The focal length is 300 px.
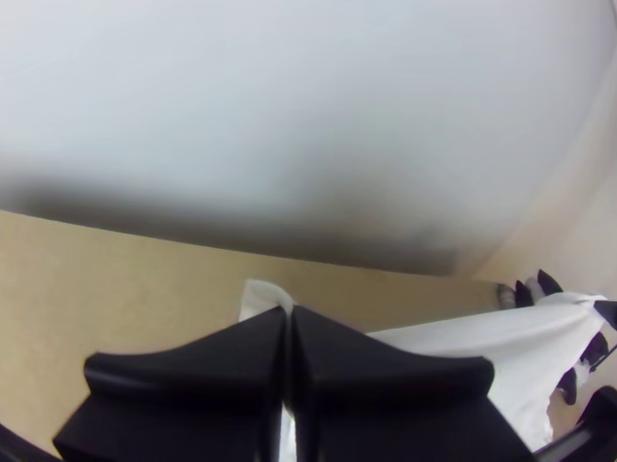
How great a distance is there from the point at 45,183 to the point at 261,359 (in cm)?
50.2

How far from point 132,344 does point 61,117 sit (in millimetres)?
348

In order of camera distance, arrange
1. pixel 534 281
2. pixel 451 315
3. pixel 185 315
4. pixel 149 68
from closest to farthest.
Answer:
pixel 185 315 < pixel 149 68 < pixel 451 315 < pixel 534 281

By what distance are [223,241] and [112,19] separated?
0.41m

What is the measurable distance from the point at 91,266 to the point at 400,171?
1.658ft

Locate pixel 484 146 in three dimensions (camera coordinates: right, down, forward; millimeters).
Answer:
(397, -189, 559)

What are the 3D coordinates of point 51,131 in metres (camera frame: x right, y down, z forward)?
(-0.366, -0.149, 0.287)

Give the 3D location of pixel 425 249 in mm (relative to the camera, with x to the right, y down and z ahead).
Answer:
(319, 49, 762)

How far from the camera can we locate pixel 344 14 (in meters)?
0.31

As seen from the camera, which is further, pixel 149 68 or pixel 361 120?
pixel 361 120

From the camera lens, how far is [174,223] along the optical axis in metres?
0.46

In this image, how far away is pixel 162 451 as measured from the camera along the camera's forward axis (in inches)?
1.09

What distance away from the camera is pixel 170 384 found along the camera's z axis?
35mm

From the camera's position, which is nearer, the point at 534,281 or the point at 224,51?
the point at 224,51

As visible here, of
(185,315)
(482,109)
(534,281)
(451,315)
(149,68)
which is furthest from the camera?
(534,281)

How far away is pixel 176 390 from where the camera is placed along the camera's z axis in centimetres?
3.5

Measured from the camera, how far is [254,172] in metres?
0.44

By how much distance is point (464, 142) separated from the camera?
1.734 feet

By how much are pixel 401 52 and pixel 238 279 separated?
0.39 meters

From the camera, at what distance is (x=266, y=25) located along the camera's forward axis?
30.3 cm

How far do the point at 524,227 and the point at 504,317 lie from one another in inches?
36.28

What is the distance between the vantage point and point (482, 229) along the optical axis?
831 millimetres
